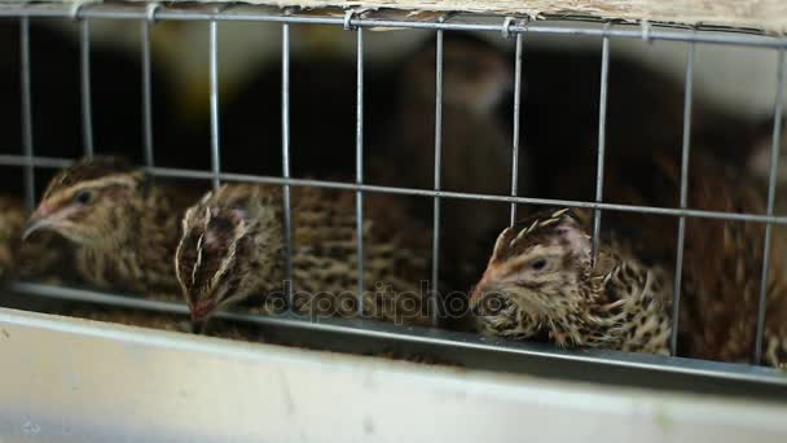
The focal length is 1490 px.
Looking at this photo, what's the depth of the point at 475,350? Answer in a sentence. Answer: It's 61.3 cm away.
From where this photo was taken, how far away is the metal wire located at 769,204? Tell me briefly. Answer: About 60.2 cm.
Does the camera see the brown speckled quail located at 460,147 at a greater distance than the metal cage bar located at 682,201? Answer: Yes.
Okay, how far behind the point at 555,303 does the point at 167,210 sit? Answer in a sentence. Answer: My estimate is 9.7 cm.
